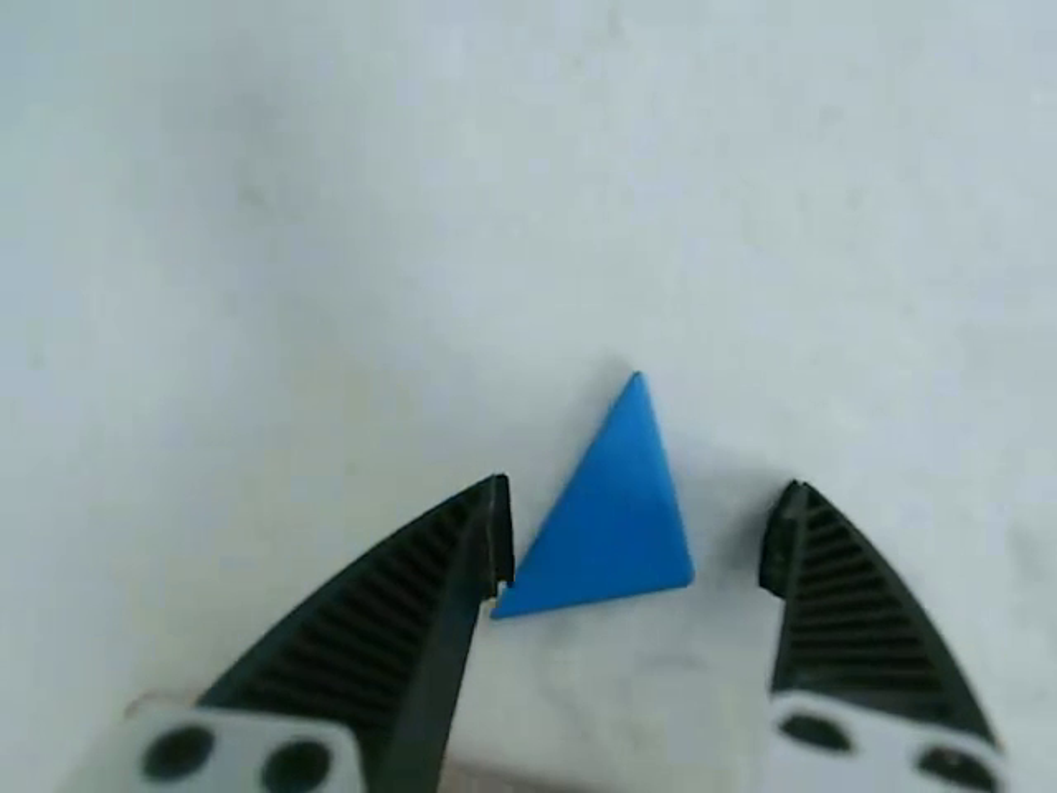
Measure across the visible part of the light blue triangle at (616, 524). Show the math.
Real size ≈ 2.7 cm
Opposite edges: (561, 492), (692, 569)
Apparent size = √((692 - 561)² + (569 - 492)²) = 152 px
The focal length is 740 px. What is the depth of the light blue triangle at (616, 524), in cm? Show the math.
Distance = focal length · real size / apparent size = 740 · 2.7 / 152 = 13.1 cm
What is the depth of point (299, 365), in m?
0.15
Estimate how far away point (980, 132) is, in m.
0.13
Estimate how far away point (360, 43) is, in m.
0.15
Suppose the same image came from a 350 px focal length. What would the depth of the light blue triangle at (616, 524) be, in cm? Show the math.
Distance = focal length · real size / apparent size = 350 · 2.7 / 152 = 6.2 cm
